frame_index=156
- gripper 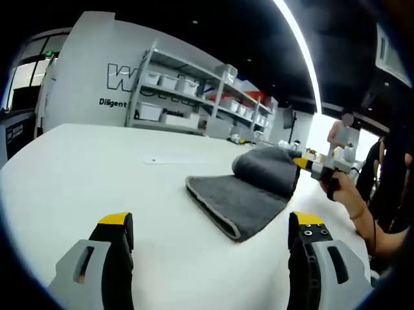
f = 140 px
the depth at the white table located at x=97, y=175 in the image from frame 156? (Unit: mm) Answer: 198mm
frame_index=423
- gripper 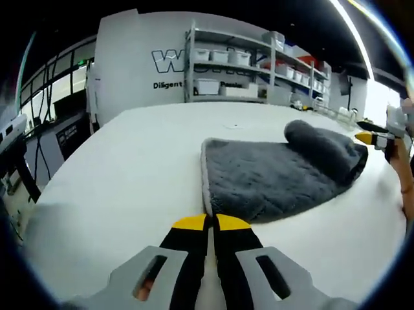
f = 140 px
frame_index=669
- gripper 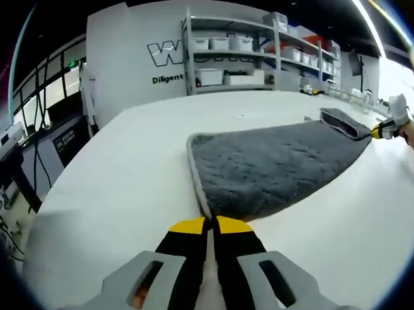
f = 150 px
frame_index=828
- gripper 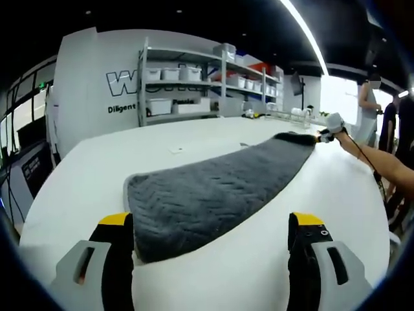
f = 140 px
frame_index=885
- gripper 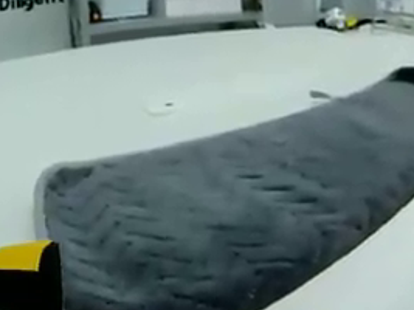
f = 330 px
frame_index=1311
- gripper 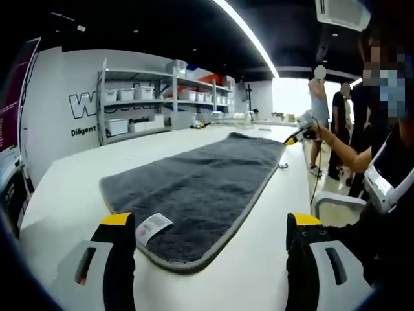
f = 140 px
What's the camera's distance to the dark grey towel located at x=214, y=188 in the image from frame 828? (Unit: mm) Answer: 209mm
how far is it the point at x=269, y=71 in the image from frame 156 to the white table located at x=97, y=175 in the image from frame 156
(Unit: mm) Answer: 4122mm
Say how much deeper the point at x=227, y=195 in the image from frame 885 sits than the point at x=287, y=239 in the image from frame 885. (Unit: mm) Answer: 42mm
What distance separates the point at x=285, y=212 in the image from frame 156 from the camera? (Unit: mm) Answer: 243mm
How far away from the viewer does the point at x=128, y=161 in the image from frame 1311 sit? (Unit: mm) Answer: 440mm
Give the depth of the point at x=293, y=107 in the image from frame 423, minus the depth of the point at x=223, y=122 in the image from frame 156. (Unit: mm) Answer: -1378mm
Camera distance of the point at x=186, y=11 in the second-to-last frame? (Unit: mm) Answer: 2289mm
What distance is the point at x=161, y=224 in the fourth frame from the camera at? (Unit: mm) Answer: 133mm
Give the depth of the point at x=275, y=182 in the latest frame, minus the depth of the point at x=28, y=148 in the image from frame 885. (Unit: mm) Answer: -48mm
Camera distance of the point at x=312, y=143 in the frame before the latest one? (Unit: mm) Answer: 289mm
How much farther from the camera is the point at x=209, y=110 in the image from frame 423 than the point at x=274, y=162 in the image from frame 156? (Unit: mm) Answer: 282mm
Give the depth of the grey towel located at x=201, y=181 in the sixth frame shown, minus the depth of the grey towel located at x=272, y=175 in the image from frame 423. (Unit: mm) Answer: 118mm
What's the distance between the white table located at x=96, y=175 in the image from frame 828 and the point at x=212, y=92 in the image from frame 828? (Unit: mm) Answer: 3195mm
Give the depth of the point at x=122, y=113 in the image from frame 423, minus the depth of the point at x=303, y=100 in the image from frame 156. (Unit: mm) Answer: -3378mm
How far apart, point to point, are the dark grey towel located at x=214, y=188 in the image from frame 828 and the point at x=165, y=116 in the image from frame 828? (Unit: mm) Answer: 2115mm
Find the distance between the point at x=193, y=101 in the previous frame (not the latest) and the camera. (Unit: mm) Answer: 439mm
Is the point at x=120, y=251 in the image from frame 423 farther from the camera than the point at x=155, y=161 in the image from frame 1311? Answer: No
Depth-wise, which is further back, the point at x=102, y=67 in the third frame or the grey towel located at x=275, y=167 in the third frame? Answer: The point at x=102, y=67 in the third frame
